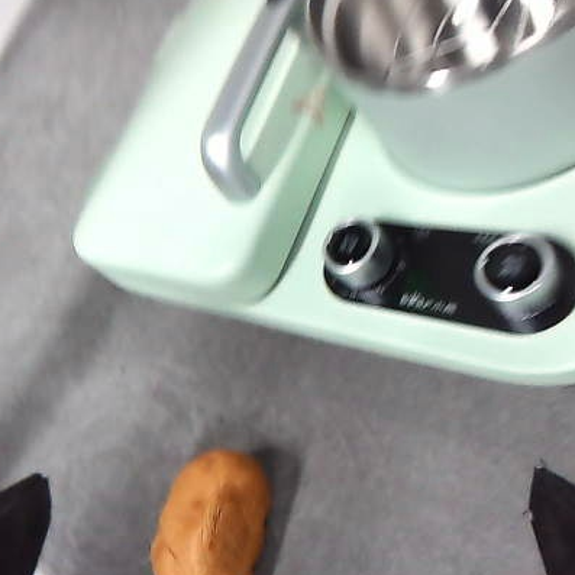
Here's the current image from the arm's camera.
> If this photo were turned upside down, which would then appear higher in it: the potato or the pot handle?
The potato.
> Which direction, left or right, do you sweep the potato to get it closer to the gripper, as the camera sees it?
Right.
